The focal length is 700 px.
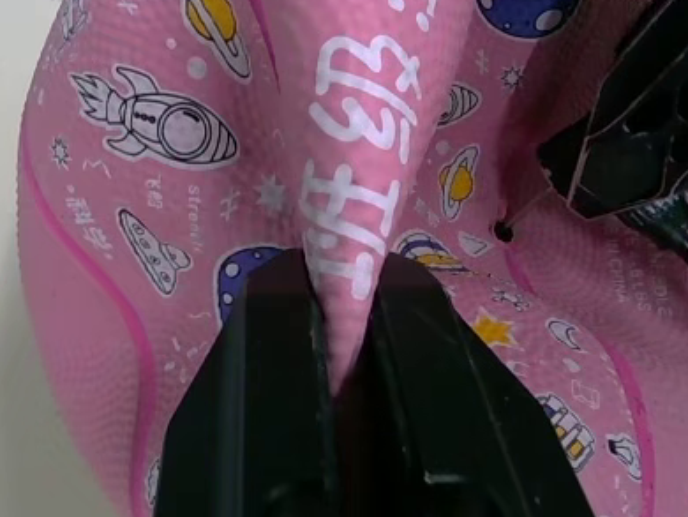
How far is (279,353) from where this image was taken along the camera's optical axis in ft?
0.218

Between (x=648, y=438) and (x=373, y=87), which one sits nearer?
(x=373, y=87)

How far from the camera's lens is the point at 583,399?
116 mm

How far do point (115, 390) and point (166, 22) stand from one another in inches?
2.69

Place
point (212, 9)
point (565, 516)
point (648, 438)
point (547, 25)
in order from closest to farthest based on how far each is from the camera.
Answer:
point (565, 516), point (212, 9), point (648, 438), point (547, 25)

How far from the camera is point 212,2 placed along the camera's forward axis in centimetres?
9.8

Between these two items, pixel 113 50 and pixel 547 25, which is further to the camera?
pixel 547 25

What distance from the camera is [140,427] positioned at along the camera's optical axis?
124 mm

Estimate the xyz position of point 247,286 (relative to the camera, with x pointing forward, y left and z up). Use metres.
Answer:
(0.074, 0.010, -0.003)

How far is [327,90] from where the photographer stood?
0.072m

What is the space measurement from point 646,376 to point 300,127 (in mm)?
91

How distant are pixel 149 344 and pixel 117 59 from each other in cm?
5.1

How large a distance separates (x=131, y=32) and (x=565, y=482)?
8.8 centimetres

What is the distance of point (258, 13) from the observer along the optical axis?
0.282 feet

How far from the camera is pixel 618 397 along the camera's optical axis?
12.3cm

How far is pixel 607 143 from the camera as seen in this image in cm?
13.1

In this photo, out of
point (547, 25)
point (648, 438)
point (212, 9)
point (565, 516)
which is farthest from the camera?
point (547, 25)

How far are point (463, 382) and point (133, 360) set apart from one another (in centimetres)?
7.8

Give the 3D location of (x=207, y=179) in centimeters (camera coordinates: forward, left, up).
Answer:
(11.4, 2.3, 1.3)

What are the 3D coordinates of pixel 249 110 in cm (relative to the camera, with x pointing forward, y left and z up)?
(10.5, 1.5, 2.3)

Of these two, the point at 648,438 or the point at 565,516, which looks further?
the point at 648,438

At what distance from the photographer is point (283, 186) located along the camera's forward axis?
0.104 m
